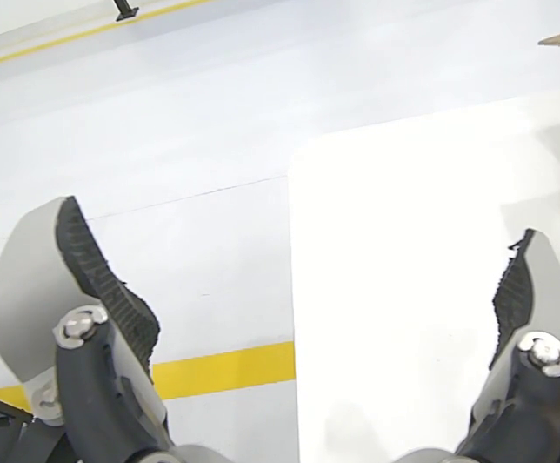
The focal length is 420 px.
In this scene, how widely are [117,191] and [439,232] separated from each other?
4.746 feet

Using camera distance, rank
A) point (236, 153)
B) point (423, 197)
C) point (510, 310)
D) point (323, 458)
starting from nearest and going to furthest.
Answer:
point (510, 310)
point (323, 458)
point (423, 197)
point (236, 153)

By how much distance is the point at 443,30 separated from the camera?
1722 millimetres

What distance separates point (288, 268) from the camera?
1213 mm

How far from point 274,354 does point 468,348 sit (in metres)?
0.822

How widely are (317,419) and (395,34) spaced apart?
1861 millimetres

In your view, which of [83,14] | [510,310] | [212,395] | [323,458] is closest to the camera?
[510,310]

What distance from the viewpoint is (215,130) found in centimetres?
168.4

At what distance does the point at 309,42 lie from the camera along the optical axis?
1924 millimetres

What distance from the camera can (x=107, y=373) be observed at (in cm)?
7.4

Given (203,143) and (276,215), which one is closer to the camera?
(276,215)

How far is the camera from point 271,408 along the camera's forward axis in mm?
1008

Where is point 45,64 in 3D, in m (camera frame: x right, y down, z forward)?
(-1.403, -0.994, 2.477)

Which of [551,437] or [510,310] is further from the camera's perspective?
[510,310]

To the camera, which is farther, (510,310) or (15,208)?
(15,208)

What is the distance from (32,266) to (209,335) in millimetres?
1114

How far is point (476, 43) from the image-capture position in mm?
1608

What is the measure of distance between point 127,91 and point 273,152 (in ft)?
3.203

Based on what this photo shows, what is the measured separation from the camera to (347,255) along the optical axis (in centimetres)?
38.3

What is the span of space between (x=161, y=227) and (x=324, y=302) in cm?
115.9

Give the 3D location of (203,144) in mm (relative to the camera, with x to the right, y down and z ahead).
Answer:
(-301, -339, 1639)

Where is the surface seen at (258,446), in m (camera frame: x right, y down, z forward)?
(-0.048, 0.491, 0.965)

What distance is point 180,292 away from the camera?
1256 mm
